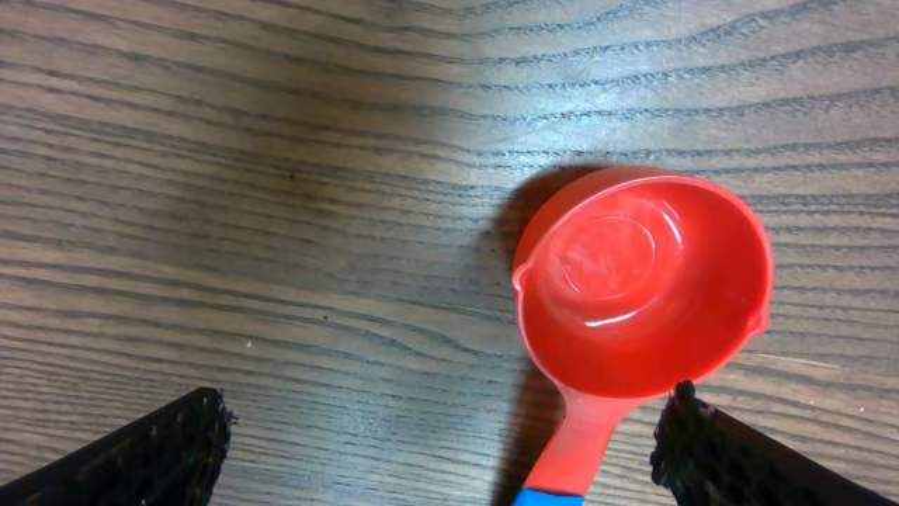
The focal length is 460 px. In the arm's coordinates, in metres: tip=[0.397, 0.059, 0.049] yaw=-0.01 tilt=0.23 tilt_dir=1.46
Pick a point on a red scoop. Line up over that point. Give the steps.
Red scoop: at (644, 274)
Spot straight below the gripper: (444, 319)
Error right in the picture: about 0.062 m
Error up in the picture: about 0.017 m
Picture right, in the arm's axes = (cos(yaw), sin(yaw)) = (cos(-0.01), sin(-0.01)) = (1.000, -0.010)
Picture up, in the arm's axes = (-sin(yaw), cos(yaw)) = (0.010, 1.000)
Move = error right * picture right + error up * picture up = 0.062 * (1.000, -0.010) + 0.017 * (0.010, 1.000) = (0.062, 0.016) m
Goal = tip + move = (0.397, 0.059) + (0.062, 0.016) = (0.459, 0.075) m
Distance to move = sqrt(0.062^2 + 0.016^2) = 0.064 m
Lined up to begin with (within 0.02 m)? 0.064 >= 0.02, so no
